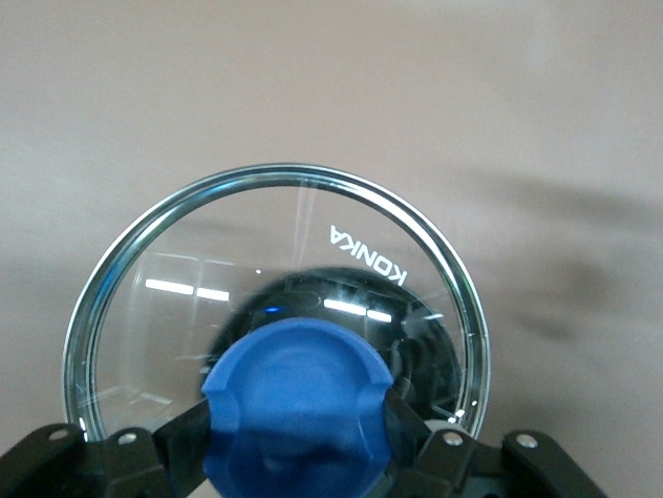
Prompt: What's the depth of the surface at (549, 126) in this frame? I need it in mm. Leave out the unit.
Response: 369

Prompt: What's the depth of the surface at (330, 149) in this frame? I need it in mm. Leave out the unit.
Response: 348

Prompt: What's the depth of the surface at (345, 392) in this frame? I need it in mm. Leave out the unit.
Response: 127

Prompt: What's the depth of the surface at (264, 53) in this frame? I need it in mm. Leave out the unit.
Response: 344

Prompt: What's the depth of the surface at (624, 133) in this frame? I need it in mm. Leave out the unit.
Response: 377

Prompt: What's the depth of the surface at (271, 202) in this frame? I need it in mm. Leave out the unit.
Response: 341

